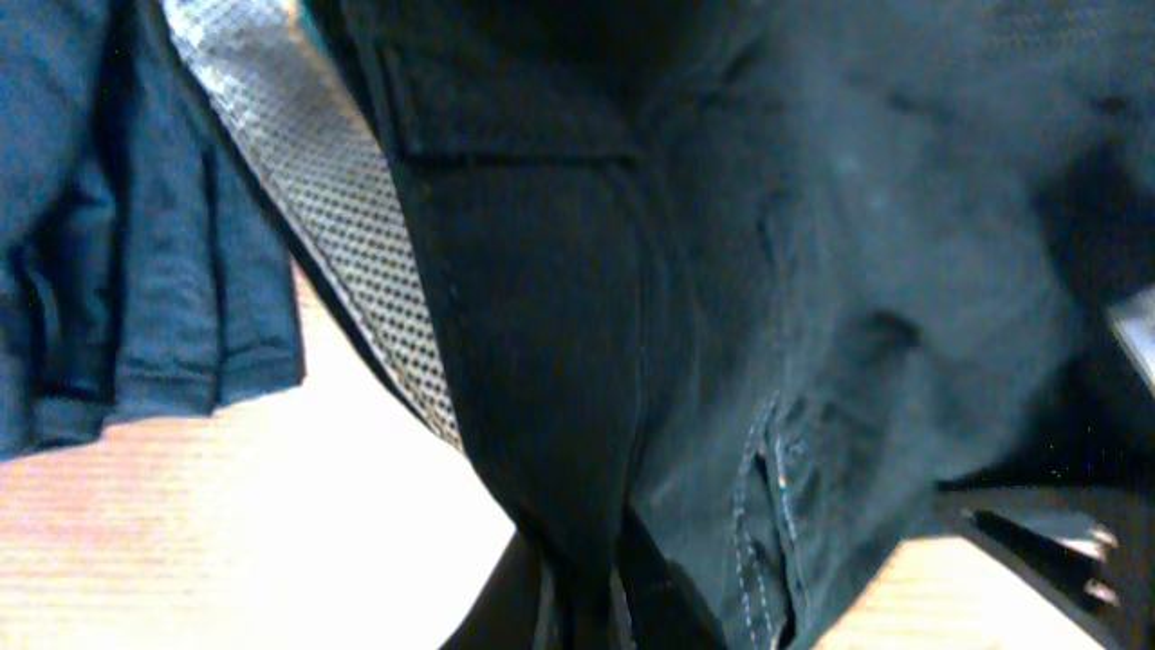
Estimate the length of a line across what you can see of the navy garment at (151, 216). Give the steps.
Actual size ≈ 10.0 cm
Opposite edges: (151, 51), (151, 416)
Size in the image = 416 − 51 = 365 px
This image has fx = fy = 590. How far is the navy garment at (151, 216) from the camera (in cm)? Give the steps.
Distance = focal length × actual size ÷ size in the image = 590 × 10.0 ÷ 365 = 16.2 cm
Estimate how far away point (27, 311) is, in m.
0.14
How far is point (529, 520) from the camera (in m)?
0.08
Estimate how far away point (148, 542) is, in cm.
20.0
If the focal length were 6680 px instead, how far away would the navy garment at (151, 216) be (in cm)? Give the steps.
Distance = focal length × actual size ÷ size in the image = 6680 × 10.0 ÷ 365 = 183.0 cm
